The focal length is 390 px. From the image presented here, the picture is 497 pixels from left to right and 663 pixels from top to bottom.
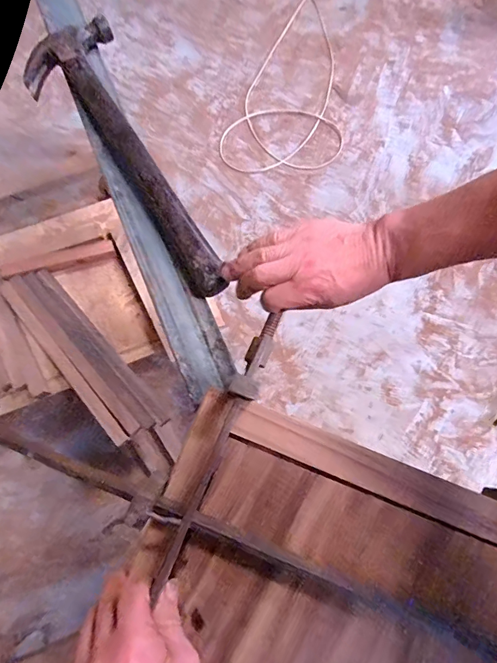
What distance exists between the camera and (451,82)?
1.377 m

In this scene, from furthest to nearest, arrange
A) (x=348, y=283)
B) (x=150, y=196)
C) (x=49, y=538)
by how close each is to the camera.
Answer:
(x=49, y=538), (x=150, y=196), (x=348, y=283)

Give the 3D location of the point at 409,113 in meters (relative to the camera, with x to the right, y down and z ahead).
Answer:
(0.546, -0.740, 1.351)

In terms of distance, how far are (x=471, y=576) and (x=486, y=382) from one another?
0.923 m

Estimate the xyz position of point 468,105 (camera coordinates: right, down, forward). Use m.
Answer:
(0.757, -0.778, 1.369)

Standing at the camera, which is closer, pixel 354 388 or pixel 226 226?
pixel 354 388

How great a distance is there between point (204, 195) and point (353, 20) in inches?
34.16

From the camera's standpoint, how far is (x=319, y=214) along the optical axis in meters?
1.267

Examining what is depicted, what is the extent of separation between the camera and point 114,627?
0.273m

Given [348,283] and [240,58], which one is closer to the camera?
[348,283]

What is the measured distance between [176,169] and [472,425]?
46.64 inches

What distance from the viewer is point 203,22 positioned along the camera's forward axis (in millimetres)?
1436

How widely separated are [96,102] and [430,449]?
1.084 m

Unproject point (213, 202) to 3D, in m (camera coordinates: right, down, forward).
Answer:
(-0.113, -0.409, 1.262)

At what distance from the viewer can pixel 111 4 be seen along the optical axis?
1407mm

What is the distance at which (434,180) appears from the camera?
1294mm

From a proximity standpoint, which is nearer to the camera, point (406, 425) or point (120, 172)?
point (120, 172)

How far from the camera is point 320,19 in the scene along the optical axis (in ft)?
4.643

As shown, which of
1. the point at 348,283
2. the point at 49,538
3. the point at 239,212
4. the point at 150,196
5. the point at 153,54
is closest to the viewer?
the point at 348,283

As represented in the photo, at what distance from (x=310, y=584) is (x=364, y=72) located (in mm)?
1559

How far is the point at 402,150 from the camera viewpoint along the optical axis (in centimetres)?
132.2

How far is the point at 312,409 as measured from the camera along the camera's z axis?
3.601 feet

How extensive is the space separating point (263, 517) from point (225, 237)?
1008 mm
